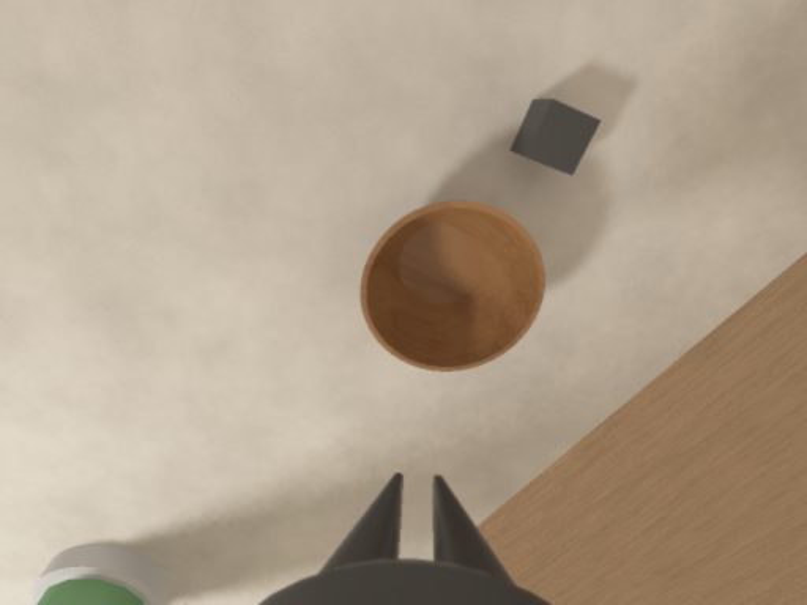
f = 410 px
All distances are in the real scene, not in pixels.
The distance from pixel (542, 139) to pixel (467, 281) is 8 cm.
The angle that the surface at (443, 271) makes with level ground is 0 degrees.
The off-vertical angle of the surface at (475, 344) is 19 degrees.
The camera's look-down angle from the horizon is 64 degrees.
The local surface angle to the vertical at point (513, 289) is 24 degrees.
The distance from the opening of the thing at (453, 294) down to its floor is 4 cm.
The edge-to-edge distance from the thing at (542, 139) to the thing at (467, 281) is 3 cm.
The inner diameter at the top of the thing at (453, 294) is 8 cm.
